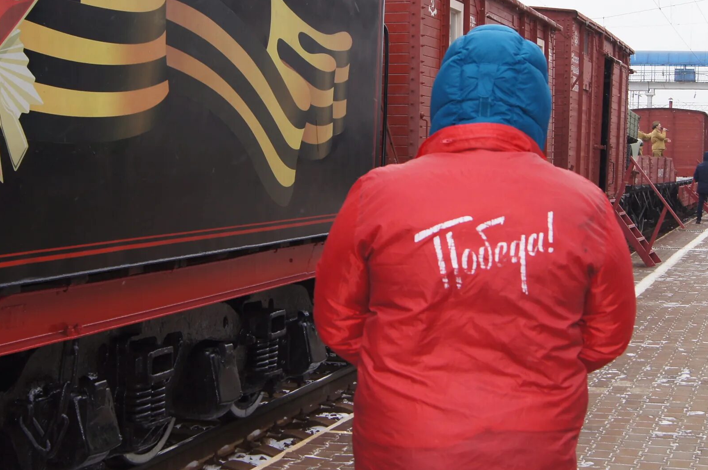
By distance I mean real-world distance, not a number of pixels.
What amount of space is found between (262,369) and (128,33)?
268 centimetres

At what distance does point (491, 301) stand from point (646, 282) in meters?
12.6

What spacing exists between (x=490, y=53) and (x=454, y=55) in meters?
0.09

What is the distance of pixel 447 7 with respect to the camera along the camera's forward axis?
29.8 feet

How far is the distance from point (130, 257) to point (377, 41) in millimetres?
3292

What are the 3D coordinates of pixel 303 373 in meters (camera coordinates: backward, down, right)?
(-6.89, 0.90, -0.33)

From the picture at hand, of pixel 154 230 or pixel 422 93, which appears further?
pixel 422 93

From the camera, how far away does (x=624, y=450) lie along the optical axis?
20.2ft

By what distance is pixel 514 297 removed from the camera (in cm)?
210

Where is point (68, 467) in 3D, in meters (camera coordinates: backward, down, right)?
(-4.57, 1.01, -1.24)

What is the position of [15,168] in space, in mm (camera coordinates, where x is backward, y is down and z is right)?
(-3654, -233, -1190)

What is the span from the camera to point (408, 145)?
330 inches

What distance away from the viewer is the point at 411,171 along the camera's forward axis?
2.21 m

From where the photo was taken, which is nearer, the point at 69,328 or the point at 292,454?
the point at 69,328

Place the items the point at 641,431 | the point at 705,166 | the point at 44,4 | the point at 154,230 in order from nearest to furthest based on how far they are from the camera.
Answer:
1. the point at 44,4
2. the point at 154,230
3. the point at 641,431
4. the point at 705,166

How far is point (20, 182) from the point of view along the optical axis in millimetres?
3682

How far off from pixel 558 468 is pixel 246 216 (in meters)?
3.50

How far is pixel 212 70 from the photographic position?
4.97 metres

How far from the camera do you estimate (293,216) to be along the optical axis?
6009 mm

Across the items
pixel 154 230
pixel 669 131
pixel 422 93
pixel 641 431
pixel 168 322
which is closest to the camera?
pixel 154 230

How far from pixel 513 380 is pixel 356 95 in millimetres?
4882

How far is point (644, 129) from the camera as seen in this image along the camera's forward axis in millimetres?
33291

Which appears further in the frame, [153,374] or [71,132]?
[153,374]
